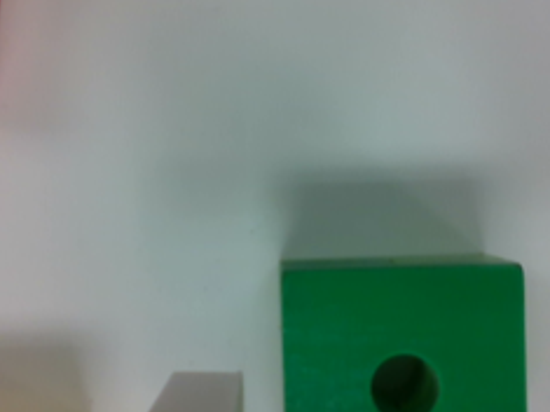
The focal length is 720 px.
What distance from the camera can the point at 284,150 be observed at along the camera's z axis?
8.06 inches

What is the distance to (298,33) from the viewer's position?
0.204 meters

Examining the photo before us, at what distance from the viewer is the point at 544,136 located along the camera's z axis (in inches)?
8.07

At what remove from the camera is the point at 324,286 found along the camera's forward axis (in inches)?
6.96

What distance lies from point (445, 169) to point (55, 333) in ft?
0.396

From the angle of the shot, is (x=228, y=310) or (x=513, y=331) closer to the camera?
(x=513, y=331)

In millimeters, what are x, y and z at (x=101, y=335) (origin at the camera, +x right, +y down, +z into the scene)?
(-49, 37, 205)

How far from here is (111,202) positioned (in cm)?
20.5

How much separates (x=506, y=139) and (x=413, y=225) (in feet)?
0.119

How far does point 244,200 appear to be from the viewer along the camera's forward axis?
0.672 feet

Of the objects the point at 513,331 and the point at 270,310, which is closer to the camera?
the point at 513,331

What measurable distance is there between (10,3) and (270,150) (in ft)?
0.275

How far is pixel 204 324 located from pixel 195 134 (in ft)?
0.178

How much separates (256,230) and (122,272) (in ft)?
0.131

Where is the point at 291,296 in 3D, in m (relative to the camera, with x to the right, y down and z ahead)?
(0.004, 0.022, 0.177)

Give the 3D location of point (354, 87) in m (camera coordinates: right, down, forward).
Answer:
(0.023, -0.034, 0.204)

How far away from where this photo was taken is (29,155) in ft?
0.671

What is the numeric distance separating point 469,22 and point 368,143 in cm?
4.5

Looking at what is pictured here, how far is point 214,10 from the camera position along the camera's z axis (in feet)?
0.669

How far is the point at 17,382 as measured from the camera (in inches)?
8.10

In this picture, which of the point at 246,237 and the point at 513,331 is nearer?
the point at 513,331
